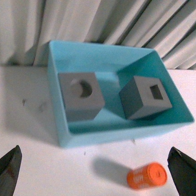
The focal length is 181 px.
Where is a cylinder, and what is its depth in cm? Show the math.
Pixel: (147, 175)
Endpoints: (144, 165), (148, 188)
Span in pixels = √((148 − 144)² + (188 − 165)²) = 23 px
Physical span ≈ 4.4 cm
Depth = focal length × physical span ÷ span in pixels = 181 × 4.4 ÷ 23 = 34.6 cm
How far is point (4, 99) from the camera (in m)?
0.42
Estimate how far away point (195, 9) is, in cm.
40.8
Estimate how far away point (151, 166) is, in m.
0.36
